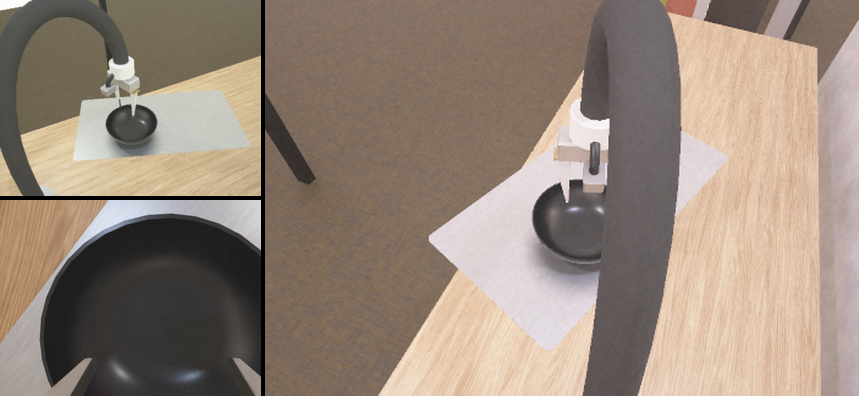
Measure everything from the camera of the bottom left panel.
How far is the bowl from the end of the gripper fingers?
About 117 mm
